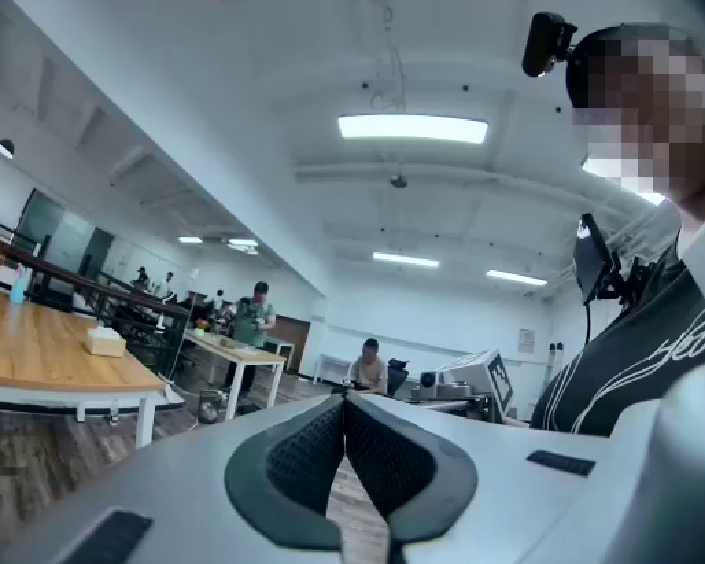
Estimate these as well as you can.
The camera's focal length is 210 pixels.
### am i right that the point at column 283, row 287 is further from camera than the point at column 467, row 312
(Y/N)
Y

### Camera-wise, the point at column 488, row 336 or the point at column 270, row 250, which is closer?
the point at column 270, row 250

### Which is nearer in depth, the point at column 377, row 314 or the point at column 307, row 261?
the point at column 307, row 261

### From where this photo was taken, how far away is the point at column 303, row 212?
4.37 meters

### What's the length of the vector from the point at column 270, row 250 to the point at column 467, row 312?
5.37 meters

